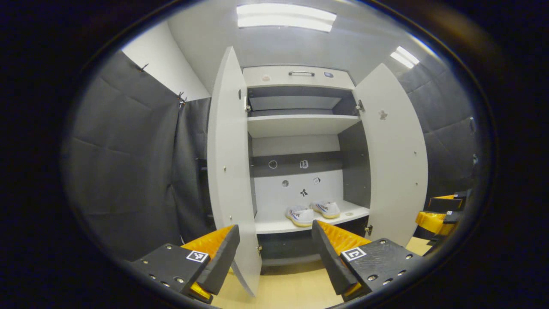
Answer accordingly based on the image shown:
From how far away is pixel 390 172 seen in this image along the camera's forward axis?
15.01 inches

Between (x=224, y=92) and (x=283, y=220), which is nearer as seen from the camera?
(x=224, y=92)

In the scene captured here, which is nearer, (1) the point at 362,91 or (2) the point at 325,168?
(1) the point at 362,91

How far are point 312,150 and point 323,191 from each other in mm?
289

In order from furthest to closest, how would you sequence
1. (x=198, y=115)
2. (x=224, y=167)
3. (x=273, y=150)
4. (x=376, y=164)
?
(x=198, y=115) → (x=273, y=150) → (x=376, y=164) → (x=224, y=167)

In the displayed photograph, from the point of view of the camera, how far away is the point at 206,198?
108.4 centimetres

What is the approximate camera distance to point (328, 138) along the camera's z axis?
0.797 meters

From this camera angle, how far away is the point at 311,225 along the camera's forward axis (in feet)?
1.509

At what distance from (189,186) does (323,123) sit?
1.177 metres

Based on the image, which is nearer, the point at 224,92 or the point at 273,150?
the point at 224,92

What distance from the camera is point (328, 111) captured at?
32.58 inches

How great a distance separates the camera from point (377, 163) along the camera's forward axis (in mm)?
464

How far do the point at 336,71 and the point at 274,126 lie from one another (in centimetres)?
52.2

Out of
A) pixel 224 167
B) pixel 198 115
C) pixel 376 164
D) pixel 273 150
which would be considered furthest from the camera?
pixel 198 115

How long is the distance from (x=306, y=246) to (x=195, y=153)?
4.060 feet

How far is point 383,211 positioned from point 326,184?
421 millimetres

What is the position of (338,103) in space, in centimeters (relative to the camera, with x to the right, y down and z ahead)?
(39.6, -37.4, 72.5)

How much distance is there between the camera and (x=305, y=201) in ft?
2.519

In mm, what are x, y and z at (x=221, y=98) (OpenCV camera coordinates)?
(-103, -127, 233)

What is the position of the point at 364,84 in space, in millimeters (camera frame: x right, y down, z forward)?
(421, -378, 450)

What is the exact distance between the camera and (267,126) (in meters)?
0.610

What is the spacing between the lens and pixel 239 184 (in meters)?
0.345

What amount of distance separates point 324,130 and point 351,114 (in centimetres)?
18.7
